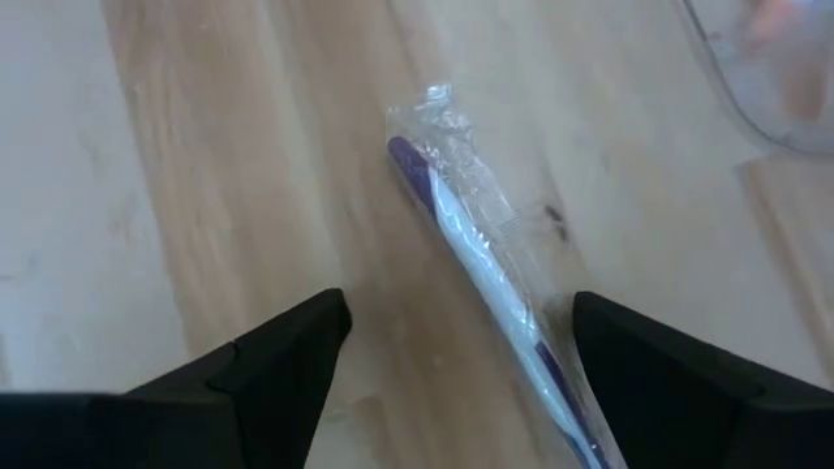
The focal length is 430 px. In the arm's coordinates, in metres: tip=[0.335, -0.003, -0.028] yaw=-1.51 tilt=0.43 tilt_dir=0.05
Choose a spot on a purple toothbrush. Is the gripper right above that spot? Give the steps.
Purple toothbrush: pixel (489, 282)
Spot straight below the gripper: (458, 308)
Offset right in the image ≈ 0.005 m
Offset up in the image ≈ 0.007 m
Image right, in the arm's axes = (cos(yaw), sin(yaw)) = (cos(-1.51), sin(-1.51)) = (0.061, -0.998)
Image up, in the arm's axes = (-sin(yaw), cos(yaw)) = (0.998, 0.061)
Move = offset right × image right + offset up × image up = 0.005 × (0.061, -0.998) + 0.007 × (0.998, 0.061) = (0.007, -0.005) m
New position = tip + move = (0.335, -0.003) + (0.007, -0.005) = (0.342, -0.008) m
Distance to move = √(0.007² + (-0.005)²) = 0.009 m
Lined up (within 0.02 m)? 0.009 < 0.02, so yes
